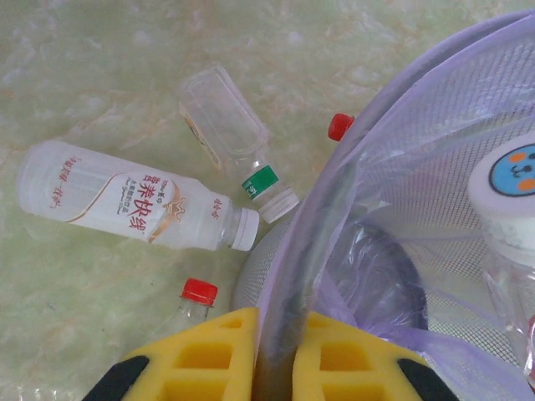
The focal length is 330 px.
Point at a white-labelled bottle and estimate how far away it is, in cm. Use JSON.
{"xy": [68, 183], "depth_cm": 26.4}
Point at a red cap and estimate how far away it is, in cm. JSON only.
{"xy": [199, 291], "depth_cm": 29.0}
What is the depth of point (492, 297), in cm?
24.5
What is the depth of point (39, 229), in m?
0.308
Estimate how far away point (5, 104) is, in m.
0.325
